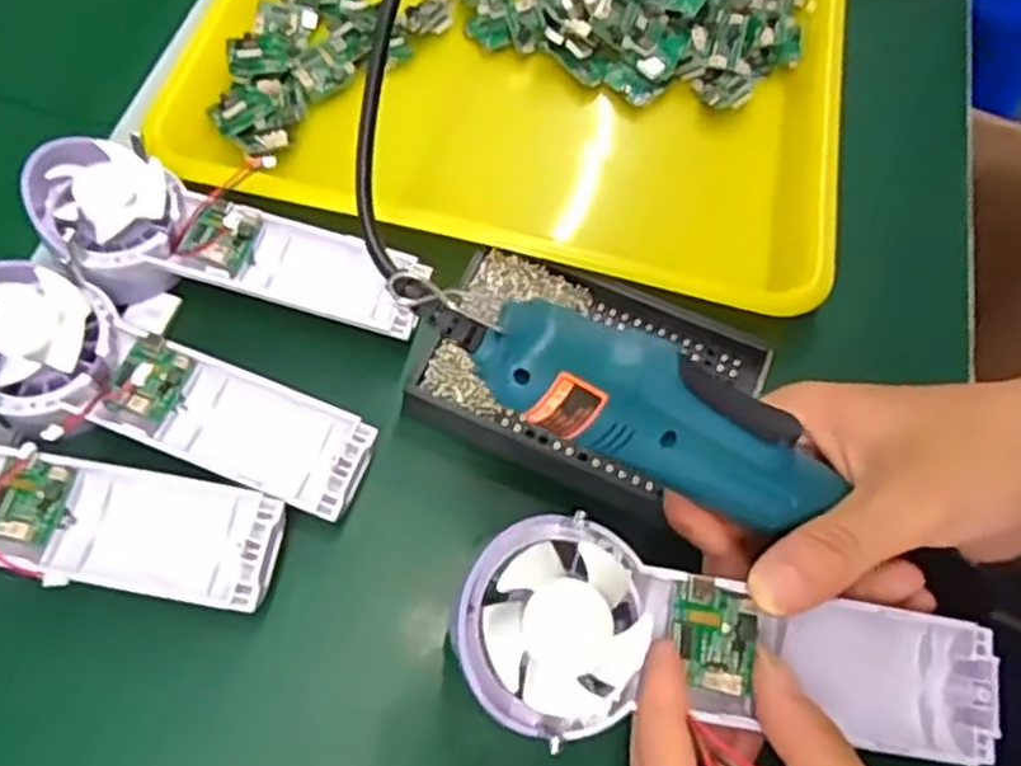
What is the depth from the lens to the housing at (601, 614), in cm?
26.7
